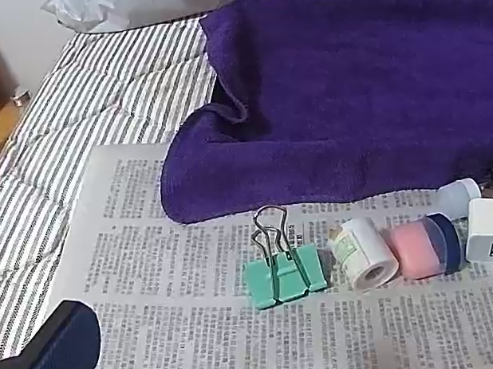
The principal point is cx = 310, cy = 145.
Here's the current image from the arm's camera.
Query: Where is the green binder clip located with respect to the camera? Answer as x, y, z in centimetres, with axes x forward, y left, z up.
Result: (26.1, 0.9, -5.7)
Query: Find the white tape roll in the camera frame (x forward, y left, z up) and report its coordinates in centimetres.
Result: (25.4, -2.8, -4.4)
